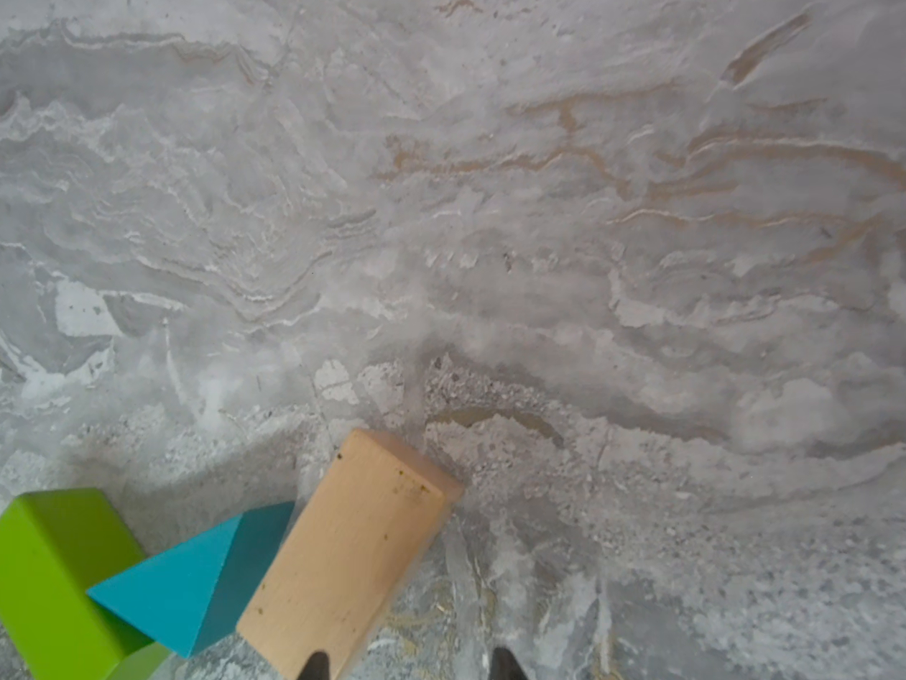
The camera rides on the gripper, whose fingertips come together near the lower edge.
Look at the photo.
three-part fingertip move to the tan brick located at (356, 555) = left: 0.6in, then up: 0.2in, then forward: 1.1in
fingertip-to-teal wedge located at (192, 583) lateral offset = left: 2.4in
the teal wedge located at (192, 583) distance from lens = 5.2in
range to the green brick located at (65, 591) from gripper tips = 4.3in
